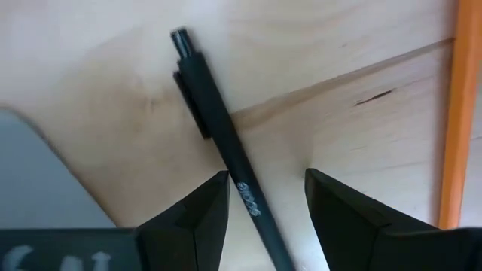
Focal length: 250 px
The gripper-frame move from the fingertips to the orange pencil at column 468, row 48 is 6.7cm to the right, 5.6cm up and 0.8cm back.
The camera sees the black pen at column 193, row 77 at a depth of 9.3cm.
To line the gripper up with the black pen at column 193, row 77, it should move 2.9cm to the left and 4.5cm up.
